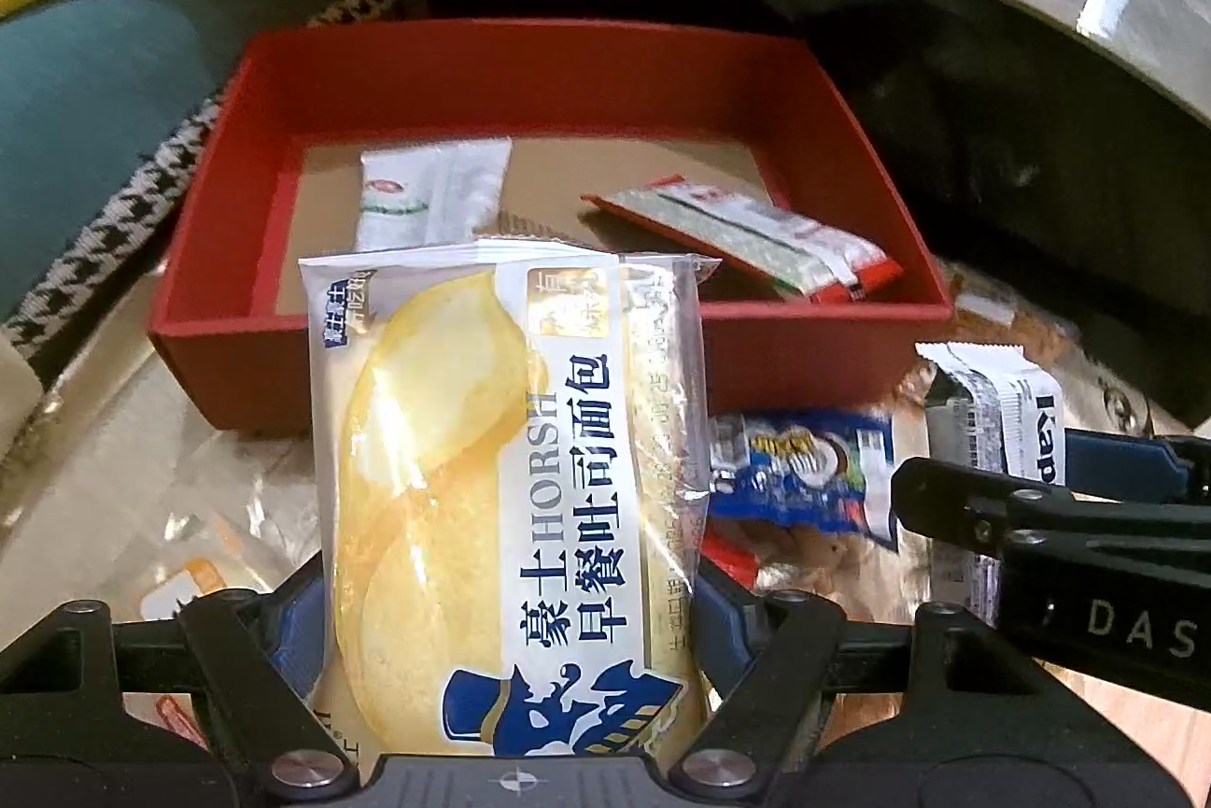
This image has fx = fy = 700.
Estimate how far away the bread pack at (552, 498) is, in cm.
13.7
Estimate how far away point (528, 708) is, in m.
0.12
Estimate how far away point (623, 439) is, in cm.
13.6
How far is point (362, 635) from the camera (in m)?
0.12
